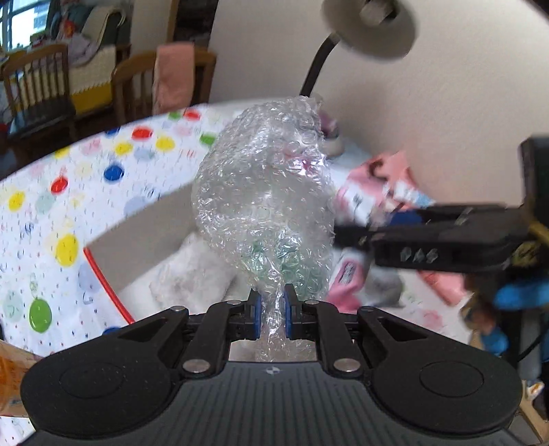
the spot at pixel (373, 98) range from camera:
58.8 cm
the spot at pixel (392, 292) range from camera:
17.0 cm
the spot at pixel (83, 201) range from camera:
32.3 cm
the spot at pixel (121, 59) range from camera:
129.1 cm
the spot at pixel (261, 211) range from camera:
13.6 cm
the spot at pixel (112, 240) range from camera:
21.0 cm
